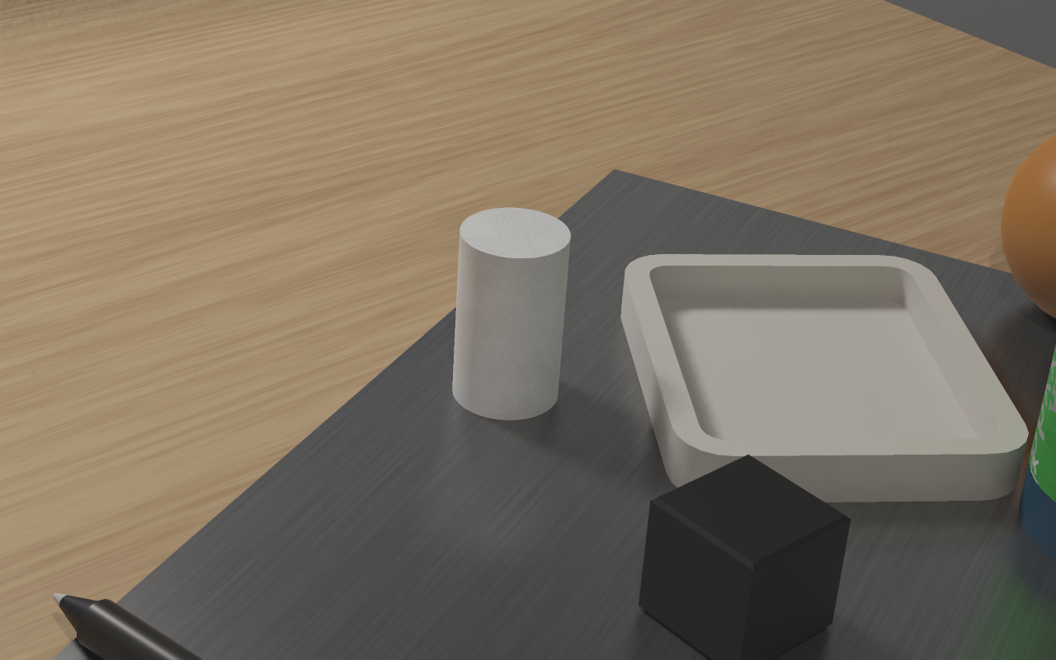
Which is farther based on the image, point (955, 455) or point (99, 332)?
point (99, 332)

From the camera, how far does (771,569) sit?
413 mm

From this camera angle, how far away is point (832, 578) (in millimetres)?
433

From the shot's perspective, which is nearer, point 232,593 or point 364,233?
point 232,593

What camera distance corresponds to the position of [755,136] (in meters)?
0.696

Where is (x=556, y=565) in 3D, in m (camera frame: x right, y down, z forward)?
(0.007, 0.057, 0.457)

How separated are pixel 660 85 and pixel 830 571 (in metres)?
0.338

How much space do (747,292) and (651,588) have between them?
15.7 centimetres

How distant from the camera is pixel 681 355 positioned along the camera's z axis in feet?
1.781

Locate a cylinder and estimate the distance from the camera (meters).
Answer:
[510,312], 0.496 meters

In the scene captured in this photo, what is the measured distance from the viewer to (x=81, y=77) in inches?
27.76

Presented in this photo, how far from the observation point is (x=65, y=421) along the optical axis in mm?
504

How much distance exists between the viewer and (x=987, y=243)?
0.630 meters

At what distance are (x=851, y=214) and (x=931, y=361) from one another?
0.107 metres

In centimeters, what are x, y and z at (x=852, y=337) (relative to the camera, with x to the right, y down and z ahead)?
(9.7, 0.2, 55.8)

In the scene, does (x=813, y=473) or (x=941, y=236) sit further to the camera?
(x=941, y=236)

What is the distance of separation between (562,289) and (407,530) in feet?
0.263

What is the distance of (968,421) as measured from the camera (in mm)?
520
